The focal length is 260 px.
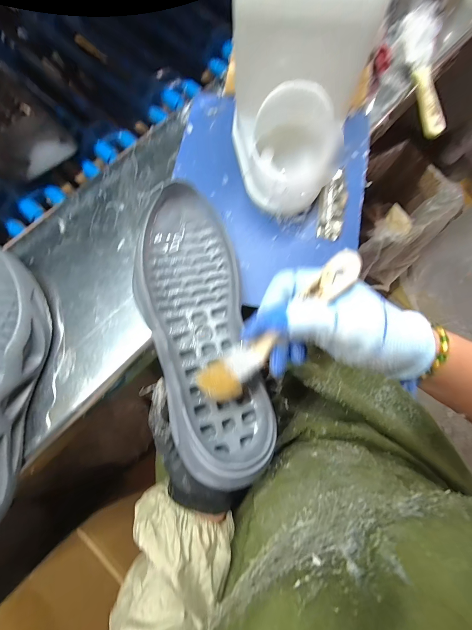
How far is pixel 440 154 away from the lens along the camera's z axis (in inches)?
46.48

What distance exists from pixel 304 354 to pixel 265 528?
0.190 metres

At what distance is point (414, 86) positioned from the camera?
407 millimetres

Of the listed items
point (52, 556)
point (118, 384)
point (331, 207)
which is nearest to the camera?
point (118, 384)

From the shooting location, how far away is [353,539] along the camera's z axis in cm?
16.5

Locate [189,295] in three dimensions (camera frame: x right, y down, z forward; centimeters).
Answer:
(-5.3, -2.1, 30.2)

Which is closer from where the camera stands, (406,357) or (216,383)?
(406,357)

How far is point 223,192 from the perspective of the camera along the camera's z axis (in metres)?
0.364

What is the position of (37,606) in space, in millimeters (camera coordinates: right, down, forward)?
(-263, 386, 339)

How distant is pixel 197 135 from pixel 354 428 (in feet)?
1.506

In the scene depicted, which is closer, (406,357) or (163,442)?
(406,357)

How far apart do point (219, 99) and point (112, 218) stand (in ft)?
0.809

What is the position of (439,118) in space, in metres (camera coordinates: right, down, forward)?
(0.293, -0.282, 0.383)

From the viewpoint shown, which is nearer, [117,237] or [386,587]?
[386,587]

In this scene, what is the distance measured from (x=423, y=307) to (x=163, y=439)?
1123 millimetres

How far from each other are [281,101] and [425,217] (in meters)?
0.727

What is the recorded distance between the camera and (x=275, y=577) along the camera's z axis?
6.14 inches

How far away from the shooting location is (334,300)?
7.31 inches

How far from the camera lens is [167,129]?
399 millimetres

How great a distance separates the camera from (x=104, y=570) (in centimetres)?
43.8

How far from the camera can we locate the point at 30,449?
29.0 cm

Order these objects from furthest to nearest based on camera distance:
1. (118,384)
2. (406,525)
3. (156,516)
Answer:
(118,384) > (156,516) > (406,525)

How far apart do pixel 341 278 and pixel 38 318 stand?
0.325m
